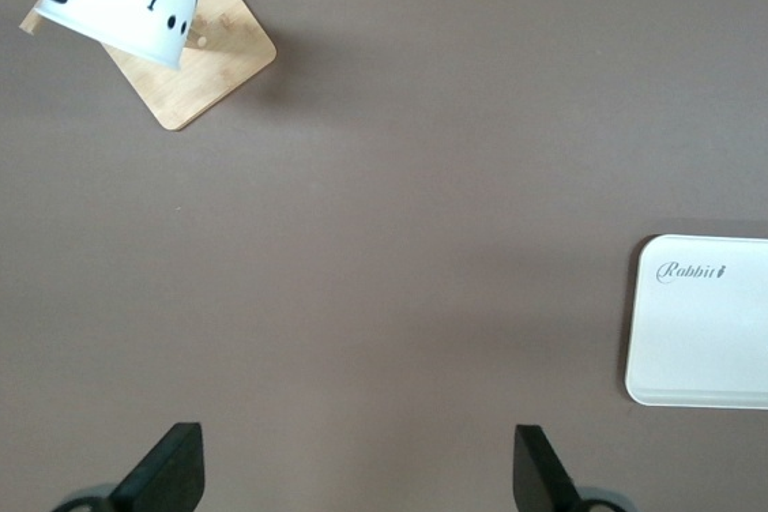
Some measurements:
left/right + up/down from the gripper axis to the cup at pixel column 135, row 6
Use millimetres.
The sideways and vertical offset from the gripper's axis to the cup at pixel column 135, row 6 is 152 millimetres to the left and 203 millimetres up.
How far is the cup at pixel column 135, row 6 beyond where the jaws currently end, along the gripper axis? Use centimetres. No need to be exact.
Looks like 18 centimetres.
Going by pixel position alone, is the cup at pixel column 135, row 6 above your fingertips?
Yes.
